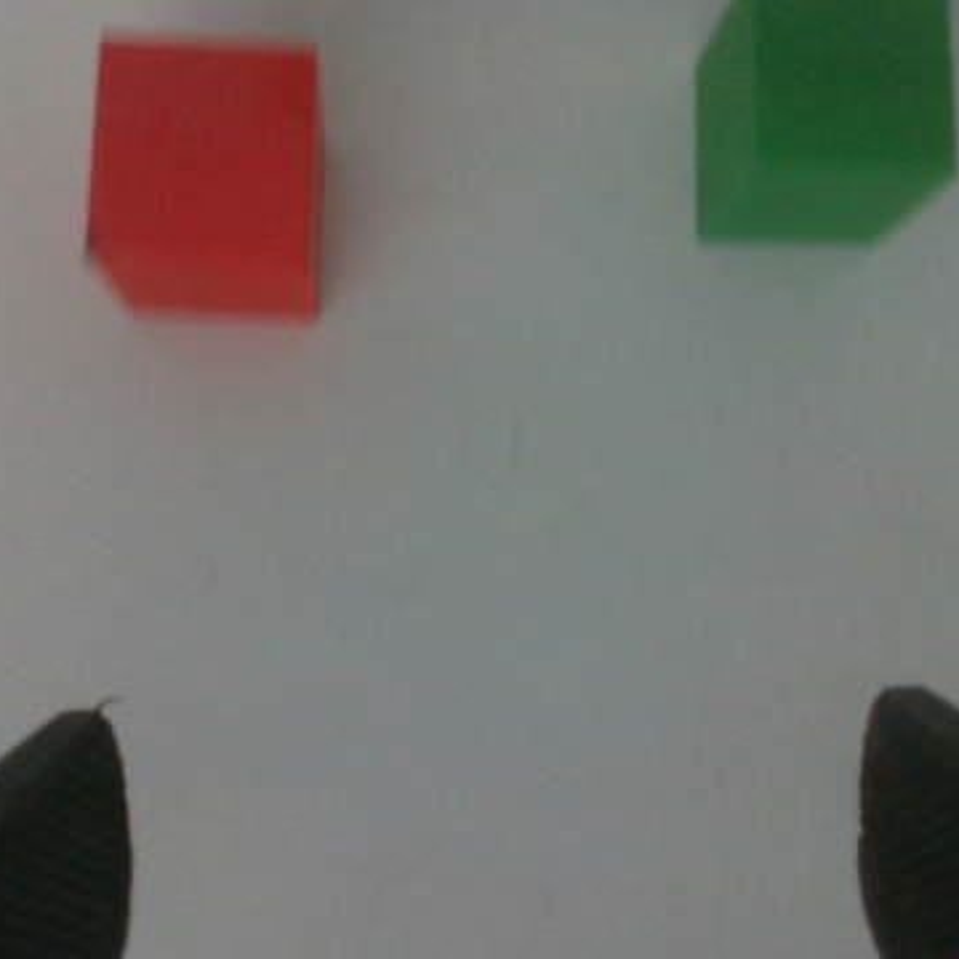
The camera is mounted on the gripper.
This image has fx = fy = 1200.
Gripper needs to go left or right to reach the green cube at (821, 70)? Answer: right
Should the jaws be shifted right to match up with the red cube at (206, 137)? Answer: no
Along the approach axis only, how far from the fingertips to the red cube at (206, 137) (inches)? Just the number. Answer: 7.0
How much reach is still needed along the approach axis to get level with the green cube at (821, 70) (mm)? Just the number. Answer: 189
